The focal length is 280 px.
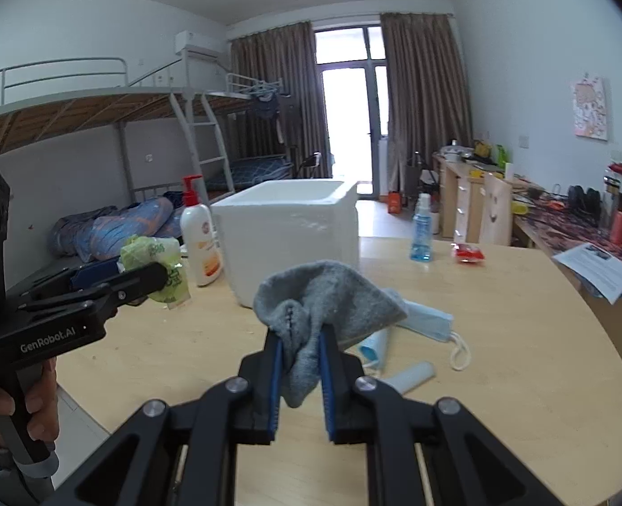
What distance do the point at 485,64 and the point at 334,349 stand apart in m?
3.261

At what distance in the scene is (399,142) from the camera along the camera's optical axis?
3273mm

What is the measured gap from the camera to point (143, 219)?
140.6 cm

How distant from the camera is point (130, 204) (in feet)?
7.630

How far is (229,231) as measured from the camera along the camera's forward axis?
35.6cm

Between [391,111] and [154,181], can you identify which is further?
[391,111]

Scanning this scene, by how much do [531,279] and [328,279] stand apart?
50.1 centimetres

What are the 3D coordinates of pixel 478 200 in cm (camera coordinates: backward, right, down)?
(-146.0, 104.4, -33.4)

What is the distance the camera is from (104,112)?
1.435 meters

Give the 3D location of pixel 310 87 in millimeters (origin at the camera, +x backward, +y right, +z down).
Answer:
(-3352, 8, -2310)

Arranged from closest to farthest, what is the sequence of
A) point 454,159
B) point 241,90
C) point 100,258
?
point 100,258 < point 454,159 < point 241,90

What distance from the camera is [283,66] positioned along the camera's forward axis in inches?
128.90

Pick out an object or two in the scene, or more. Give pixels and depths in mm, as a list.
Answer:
- foam box (294,234): 328 mm
- red packet (467,253): 472 mm
- blue face mask (427,319): 311 mm
- grey sock (322,301): 122 mm
- blue spray bottle (423,234): 491 mm

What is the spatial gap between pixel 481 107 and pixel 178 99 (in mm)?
3090

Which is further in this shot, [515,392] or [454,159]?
[454,159]

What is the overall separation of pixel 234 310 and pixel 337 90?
390.0cm

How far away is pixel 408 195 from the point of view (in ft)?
10.541

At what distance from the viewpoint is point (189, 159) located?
3074mm
